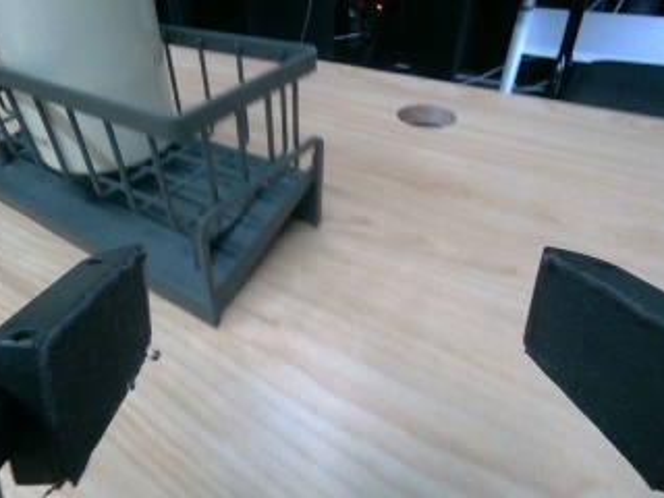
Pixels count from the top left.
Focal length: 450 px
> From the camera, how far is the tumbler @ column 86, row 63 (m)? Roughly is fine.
0.19
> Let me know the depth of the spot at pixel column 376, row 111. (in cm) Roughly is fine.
41
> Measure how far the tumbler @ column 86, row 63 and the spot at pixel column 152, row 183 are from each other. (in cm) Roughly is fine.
8
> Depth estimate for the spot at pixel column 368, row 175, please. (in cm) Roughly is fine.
32
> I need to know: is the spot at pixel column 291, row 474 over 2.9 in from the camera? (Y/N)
Y.
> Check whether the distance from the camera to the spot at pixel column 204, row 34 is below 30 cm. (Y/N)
Y.
